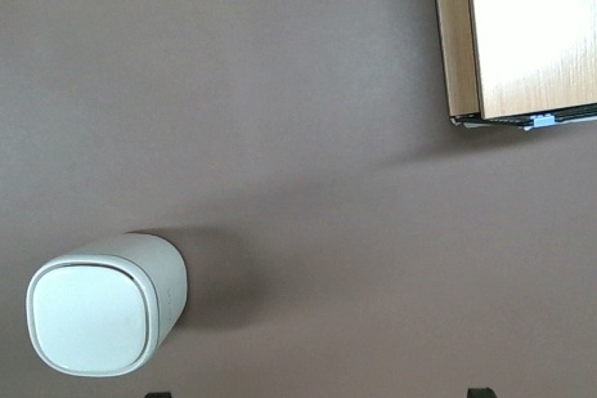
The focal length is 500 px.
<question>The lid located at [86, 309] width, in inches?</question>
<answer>4.8</answer>
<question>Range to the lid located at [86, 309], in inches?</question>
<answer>19.6</answer>
